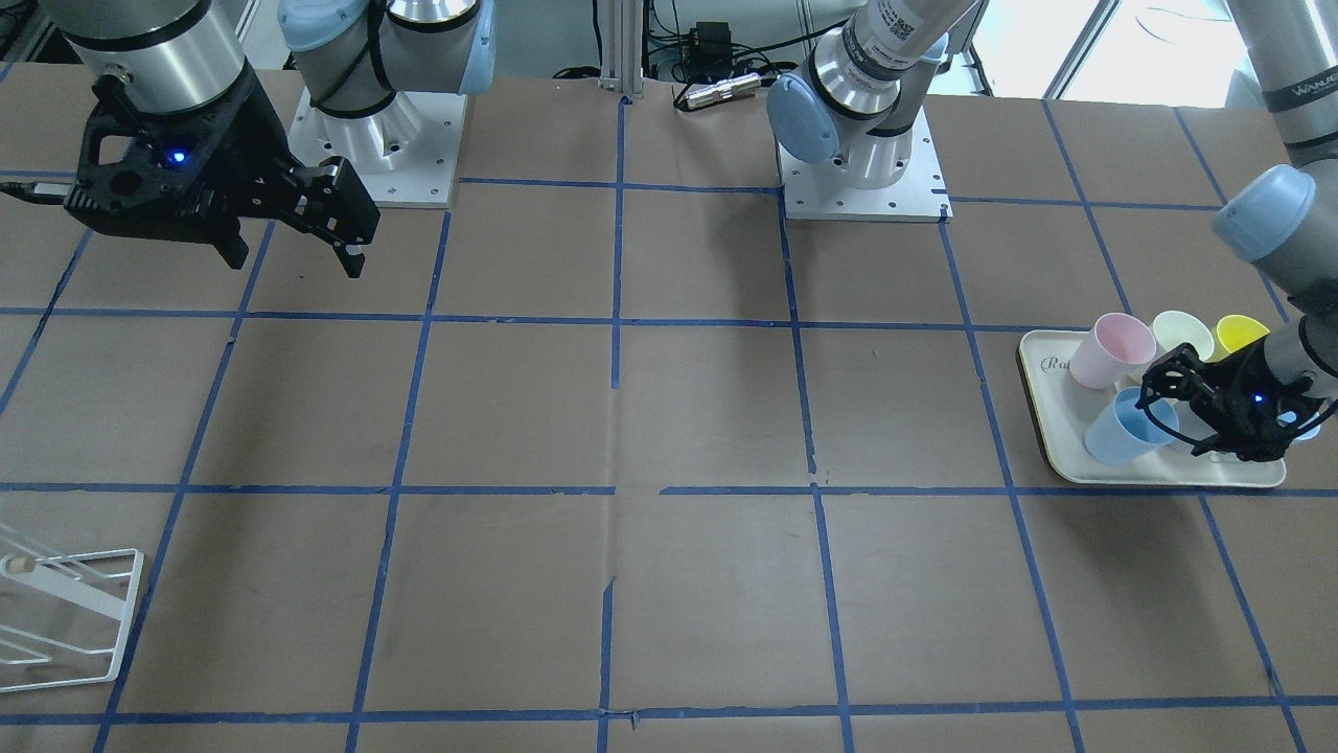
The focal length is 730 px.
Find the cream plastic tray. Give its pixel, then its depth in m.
(1062, 408), 0.936 m
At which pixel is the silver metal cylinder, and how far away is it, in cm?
(721, 90), 118.0 cm
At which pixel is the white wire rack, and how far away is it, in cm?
(106, 583), 76.8 cm
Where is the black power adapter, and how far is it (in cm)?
(710, 41), 226.8 cm
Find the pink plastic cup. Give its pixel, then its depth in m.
(1117, 344), 0.935 m
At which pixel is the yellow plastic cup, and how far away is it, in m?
(1233, 332), 0.935 m
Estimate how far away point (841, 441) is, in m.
0.901
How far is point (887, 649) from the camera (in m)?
0.778
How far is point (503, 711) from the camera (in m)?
0.731
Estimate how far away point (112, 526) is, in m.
0.802
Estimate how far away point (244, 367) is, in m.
0.910
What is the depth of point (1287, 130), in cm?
67.2
